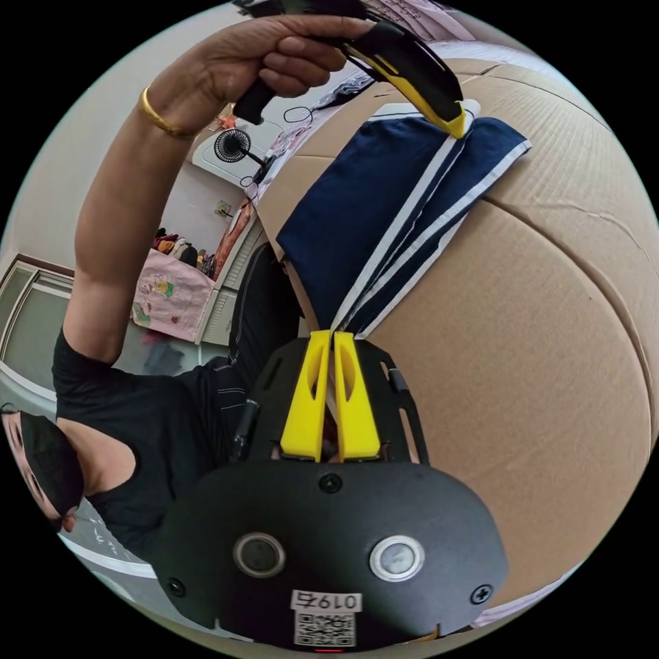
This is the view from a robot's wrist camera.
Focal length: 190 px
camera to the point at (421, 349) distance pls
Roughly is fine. Around 23 centimetres
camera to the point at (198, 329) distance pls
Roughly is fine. Around 188 centimetres
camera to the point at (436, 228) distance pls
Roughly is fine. Around 20 centimetres
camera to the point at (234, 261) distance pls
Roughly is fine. Around 152 centimetres
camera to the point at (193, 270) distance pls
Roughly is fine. Around 147 centimetres
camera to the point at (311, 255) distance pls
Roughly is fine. Around 40 centimetres
